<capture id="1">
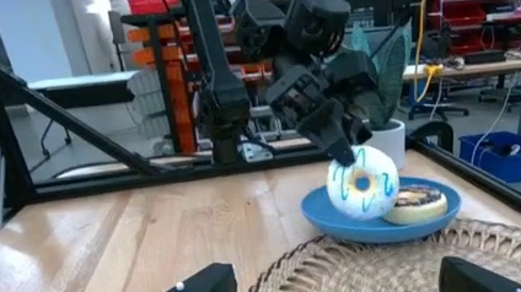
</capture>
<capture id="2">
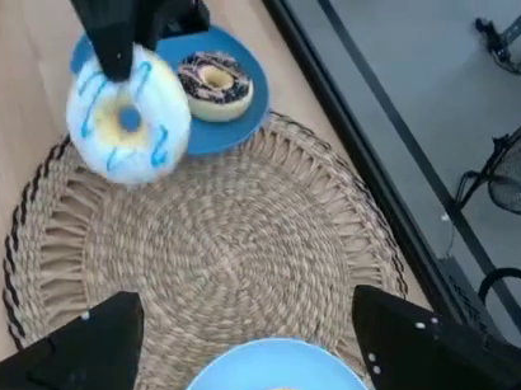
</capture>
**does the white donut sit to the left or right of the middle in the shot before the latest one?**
Right.

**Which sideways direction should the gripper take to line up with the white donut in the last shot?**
Left.

